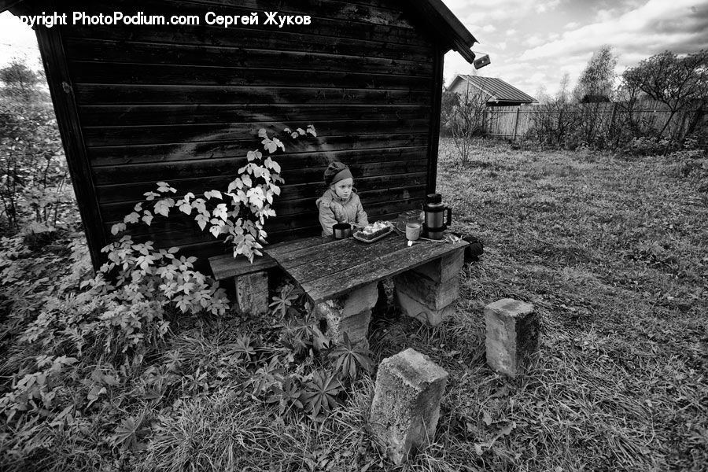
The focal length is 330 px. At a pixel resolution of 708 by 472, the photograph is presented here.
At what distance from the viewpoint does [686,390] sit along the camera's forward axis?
100 inches

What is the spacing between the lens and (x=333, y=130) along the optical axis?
4215 millimetres

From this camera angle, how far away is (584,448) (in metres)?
2.17

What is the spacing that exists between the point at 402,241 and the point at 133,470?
255 cm

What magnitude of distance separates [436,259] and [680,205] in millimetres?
6714

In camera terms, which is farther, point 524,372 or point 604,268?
point 604,268

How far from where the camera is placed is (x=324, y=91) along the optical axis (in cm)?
404

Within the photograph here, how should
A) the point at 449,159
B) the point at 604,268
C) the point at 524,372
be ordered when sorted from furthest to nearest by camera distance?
the point at 449,159 → the point at 604,268 → the point at 524,372

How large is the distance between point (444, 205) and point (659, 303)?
9.21ft

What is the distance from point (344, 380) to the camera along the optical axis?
2.61 m

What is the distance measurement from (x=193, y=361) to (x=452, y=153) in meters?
13.2

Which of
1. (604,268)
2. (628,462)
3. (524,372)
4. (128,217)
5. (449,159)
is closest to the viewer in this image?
(628,462)

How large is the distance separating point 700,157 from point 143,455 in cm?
1489

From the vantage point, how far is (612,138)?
12836 mm

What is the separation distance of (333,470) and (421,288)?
1774 mm

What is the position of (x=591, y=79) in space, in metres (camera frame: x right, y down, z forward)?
(24.04, -15.78, 33.75)

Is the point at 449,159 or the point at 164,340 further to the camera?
the point at 449,159

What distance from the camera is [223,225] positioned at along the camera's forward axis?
335 centimetres

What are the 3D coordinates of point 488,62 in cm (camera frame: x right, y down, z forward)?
(210, -269, 519)

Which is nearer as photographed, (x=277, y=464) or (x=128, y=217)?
(x=277, y=464)

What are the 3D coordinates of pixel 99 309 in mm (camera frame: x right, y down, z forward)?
(-2467, 713, 3238)

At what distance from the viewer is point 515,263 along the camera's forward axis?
4.70 metres

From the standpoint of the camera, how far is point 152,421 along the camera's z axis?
2.41 metres
